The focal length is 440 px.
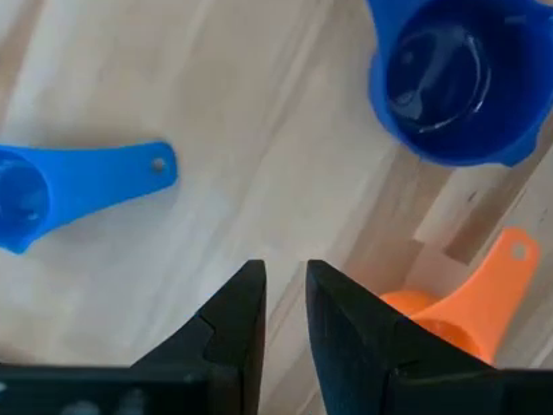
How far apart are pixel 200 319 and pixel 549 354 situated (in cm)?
33.0

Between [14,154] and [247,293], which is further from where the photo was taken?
[14,154]

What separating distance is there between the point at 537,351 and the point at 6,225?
1.210 ft

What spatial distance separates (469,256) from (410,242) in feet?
0.13

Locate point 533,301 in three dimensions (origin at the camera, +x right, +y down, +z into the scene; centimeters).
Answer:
(17.5, 6.4, 30.4)

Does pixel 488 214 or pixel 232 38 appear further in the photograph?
pixel 488 214

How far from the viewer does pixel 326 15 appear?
9.89 inches

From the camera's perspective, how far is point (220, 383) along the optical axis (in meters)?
0.04

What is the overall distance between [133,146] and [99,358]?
16.2 cm

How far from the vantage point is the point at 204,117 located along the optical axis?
265 millimetres

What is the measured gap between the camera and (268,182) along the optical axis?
0.28 metres

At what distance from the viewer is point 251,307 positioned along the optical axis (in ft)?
0.25

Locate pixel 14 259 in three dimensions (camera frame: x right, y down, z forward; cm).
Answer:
(-18.0, 3.5, 28.6)

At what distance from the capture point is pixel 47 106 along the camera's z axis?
25.9cm

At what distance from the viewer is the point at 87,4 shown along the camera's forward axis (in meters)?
0.24

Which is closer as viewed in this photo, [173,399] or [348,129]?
[173,399]

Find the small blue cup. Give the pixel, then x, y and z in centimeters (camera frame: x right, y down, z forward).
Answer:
(22, 194), at (-16.3, -0.8, 26.7)

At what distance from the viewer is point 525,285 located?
25.7 centimetres
